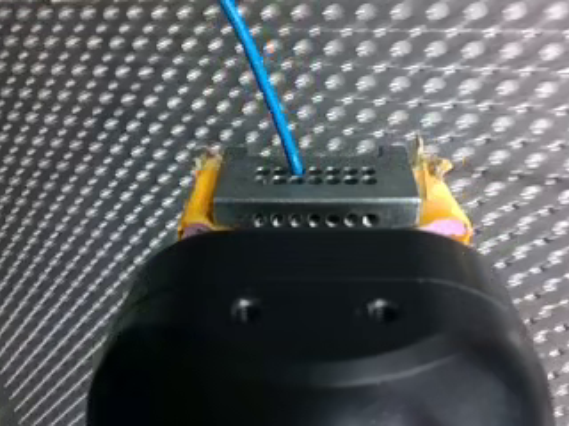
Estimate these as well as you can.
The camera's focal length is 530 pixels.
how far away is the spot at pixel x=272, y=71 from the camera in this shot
34.6 cm.
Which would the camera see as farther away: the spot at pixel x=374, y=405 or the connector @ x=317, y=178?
The connector @ x=317, y=178.
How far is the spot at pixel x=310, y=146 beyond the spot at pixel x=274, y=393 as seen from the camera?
29.2 cm.
